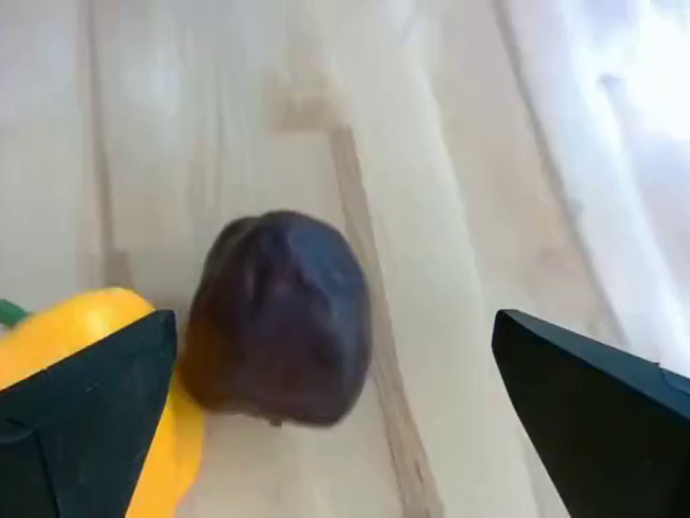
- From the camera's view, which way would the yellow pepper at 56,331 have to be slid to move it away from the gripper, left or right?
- left
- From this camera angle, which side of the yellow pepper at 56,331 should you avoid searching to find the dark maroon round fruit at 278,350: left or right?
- left
